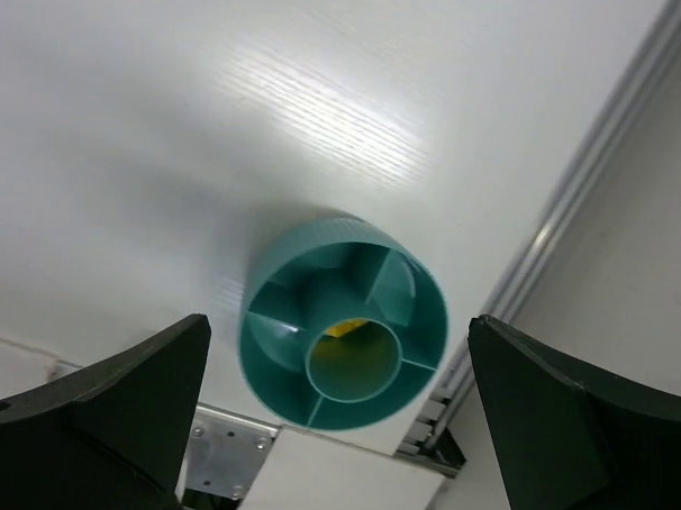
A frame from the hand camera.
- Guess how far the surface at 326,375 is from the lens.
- Close to 11.8 in.
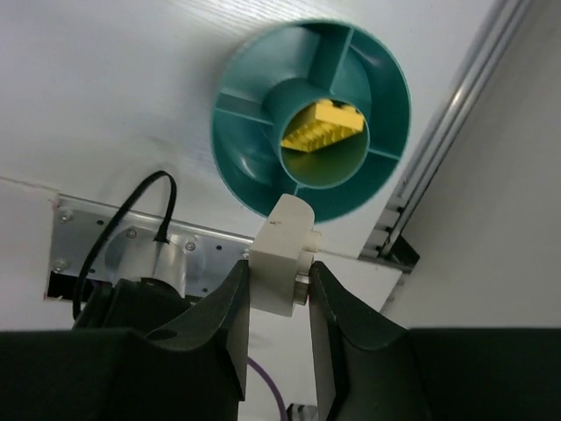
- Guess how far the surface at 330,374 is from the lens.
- Close to 2.8 in.
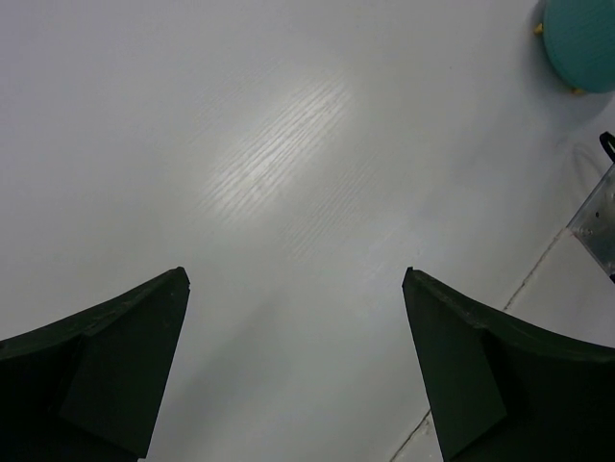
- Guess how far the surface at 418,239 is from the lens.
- Close to 15.6 in.
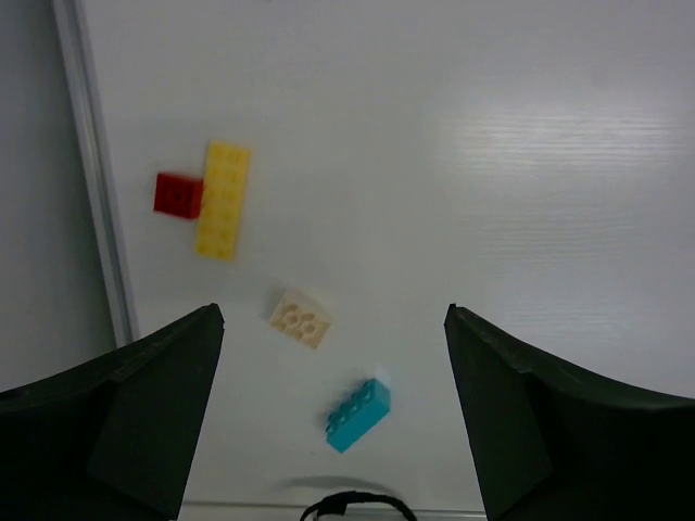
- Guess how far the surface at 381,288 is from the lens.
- Close to 14.3 in.
